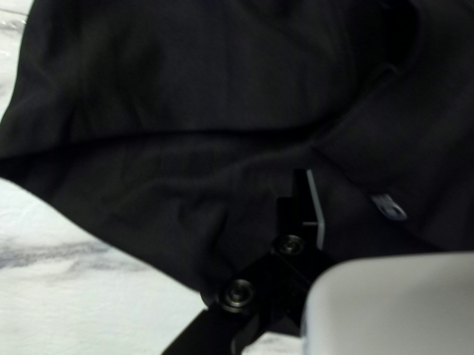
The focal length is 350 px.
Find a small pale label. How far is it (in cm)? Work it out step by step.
Pixel: (390, 206)
Edges: (375, 194), (402, 221)
Size in pixels = √((402 − 375)² + (221 − 194)²) = 38 px
True size ≈ 2.1 cm
Distance = focal length × true size ÷ size in pixels = 350 × 2.1 ÷ 38 = 19.3 cm
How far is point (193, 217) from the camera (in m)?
0.187
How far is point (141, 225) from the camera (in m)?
0.185
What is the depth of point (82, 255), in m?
0.220
